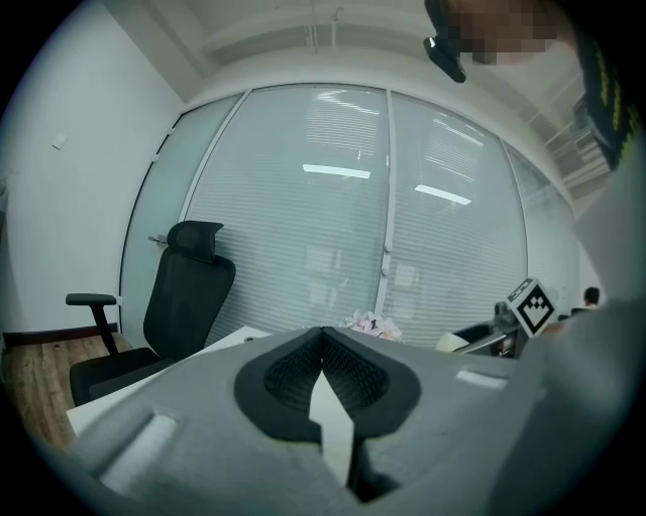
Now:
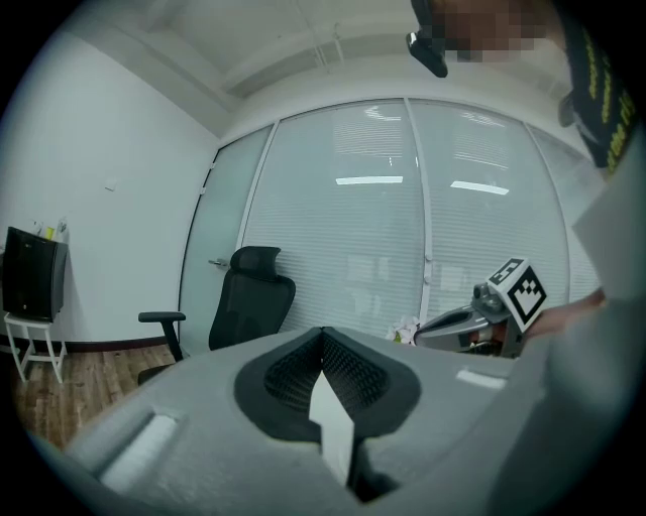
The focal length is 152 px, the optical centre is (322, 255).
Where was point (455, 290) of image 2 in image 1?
[407, 287]
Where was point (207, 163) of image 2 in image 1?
[165, 128]
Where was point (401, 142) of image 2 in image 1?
[375, 135]
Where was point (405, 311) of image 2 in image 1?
[359, 305]
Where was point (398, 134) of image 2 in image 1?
[373, 126]
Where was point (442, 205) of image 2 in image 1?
[407, 202]
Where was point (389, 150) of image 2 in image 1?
[360, 143]
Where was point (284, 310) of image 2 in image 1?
[221, 296]
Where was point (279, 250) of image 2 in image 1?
[221, 226]
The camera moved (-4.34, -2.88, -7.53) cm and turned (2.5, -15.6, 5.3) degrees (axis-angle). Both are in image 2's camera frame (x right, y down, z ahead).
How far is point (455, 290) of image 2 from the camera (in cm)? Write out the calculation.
Same point in image 1: (407, 287)
Lens distortion: too large to triangulate
Depth by eye ≈ 54.1 cm
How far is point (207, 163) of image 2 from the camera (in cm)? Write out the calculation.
Same point in image 1: (165, 128)
Lens distortion: too large to triangulate
Depth by eye ≈ 138.5 cm
